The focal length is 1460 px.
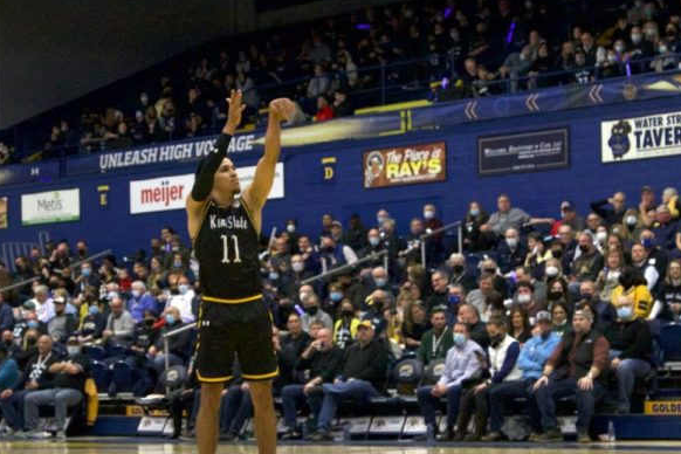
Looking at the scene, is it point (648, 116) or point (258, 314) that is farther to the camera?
point (648, 116)

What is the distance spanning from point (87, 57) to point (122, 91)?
6.52 feet

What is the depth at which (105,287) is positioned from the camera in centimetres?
2611

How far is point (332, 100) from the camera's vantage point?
28451 millimetres

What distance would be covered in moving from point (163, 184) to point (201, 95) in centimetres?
362

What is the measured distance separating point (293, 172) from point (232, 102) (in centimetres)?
1987

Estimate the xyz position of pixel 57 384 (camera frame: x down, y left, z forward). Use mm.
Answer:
(2291, 4113, 21241)

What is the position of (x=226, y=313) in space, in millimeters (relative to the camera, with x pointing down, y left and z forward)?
(470, 624, 7989)

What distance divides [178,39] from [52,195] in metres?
8.68

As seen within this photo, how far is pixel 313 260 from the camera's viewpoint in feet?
78.5

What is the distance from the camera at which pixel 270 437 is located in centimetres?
803

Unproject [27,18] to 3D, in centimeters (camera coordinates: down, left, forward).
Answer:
(-540, 810, 3784)

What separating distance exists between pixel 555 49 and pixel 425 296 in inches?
325

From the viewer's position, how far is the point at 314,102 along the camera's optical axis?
2931 centimetres

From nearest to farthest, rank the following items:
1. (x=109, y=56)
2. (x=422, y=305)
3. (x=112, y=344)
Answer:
(x=422, y=305)
(x=112, y=344)
(x=109, y=56)

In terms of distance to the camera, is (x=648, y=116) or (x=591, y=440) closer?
(x=591, y=440)

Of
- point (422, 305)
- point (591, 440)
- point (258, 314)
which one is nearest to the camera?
point (258, 314)

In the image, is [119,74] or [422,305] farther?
[119,74]

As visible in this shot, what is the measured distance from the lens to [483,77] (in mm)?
26026

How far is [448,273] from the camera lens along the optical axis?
20.7 meters

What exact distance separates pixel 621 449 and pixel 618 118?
1085cm

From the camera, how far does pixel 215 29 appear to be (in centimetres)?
3927

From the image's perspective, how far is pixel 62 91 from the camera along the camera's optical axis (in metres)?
38.2
